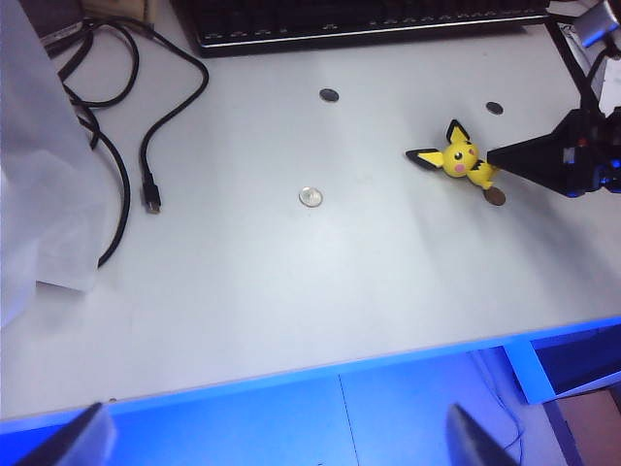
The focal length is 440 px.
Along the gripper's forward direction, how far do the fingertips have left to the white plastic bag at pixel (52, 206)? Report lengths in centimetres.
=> 17.9 centimeters
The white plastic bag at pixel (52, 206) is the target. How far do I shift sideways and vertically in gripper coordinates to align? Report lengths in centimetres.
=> 15.5 centimeters left and 3.7 centimeters down
